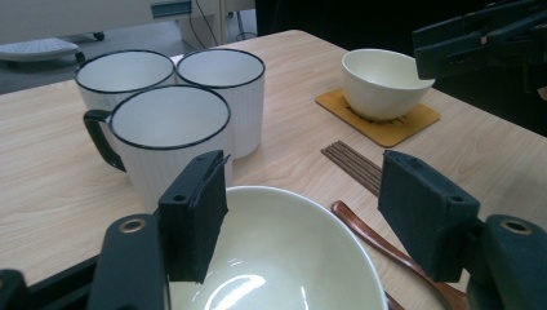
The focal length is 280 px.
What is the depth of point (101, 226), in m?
0.24
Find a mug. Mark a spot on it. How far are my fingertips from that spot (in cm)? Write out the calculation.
Where the fingertips would meet: pixel (297, 173), depth ≈ 11.4 cm
Mug: pixel (226, 70), depth ≈ 31.3 cm
Forward = object depth - fingertip depth = 31.3 - 11.4 = 19.9 cm
Right of the fingertips ≈ -6.3 cm
Down from the fingertips ≈ -10.2 cm
Total distance = sqrt(forward^2 + right^2 + down^2) = sqrt(19.9^2 + (-6.3)^2 + (-10.2)^2) = 23.2 cm
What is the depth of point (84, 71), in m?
0.26
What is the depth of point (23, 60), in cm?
150.2
